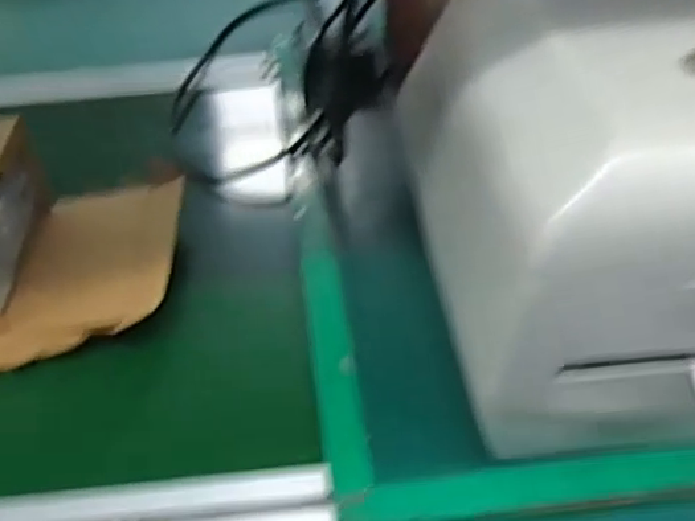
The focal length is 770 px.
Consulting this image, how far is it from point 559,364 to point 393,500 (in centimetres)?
11.2

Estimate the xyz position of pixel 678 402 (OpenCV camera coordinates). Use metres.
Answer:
(0.148, 0.064, 0.358)

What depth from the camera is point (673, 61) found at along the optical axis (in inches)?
13.23

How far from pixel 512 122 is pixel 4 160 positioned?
330 mm

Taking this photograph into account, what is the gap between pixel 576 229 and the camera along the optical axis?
1.002ft

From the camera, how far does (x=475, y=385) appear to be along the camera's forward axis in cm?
37.3

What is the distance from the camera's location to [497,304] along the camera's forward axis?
1.115ft

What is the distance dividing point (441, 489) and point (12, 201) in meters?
0.326

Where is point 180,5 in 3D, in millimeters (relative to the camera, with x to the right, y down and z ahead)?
(-202, -308, 926)

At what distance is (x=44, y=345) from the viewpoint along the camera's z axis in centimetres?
45.7

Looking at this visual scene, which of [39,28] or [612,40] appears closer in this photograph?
[612,40]

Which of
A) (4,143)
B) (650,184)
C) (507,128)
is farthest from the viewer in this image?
(4,143)

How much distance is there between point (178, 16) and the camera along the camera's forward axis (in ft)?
3.006

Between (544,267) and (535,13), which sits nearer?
(544,267)

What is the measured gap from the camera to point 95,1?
885 mm

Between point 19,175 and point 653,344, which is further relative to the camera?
point 19,175

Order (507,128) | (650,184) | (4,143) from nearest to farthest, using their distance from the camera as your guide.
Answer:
(650,184) → (507,128) → (4,143)

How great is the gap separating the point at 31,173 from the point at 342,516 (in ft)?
1.048

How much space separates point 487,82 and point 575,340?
12.3 centimetres

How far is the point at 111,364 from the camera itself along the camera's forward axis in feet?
1.671

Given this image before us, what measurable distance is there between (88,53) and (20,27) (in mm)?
73

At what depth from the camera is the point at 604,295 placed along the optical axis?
12.92 inches

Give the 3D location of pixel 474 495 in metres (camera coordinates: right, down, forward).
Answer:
(0.063, 0.117, 0.390)
